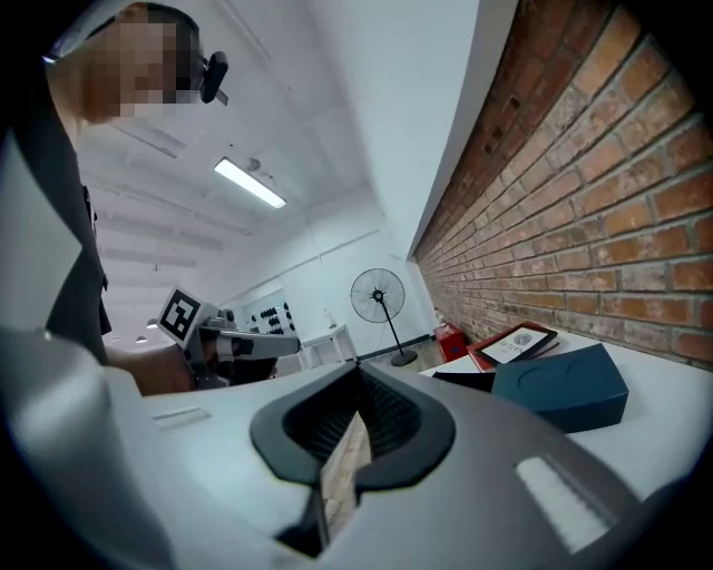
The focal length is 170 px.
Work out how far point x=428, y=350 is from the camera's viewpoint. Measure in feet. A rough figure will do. 8 feet
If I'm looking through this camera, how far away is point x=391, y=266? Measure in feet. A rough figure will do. 9 feet
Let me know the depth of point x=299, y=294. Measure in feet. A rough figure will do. 11 feet
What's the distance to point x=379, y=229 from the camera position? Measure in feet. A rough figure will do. 10 feet
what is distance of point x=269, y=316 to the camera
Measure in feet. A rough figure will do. 12 feet
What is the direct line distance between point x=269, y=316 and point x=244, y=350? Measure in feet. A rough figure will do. 13 feet
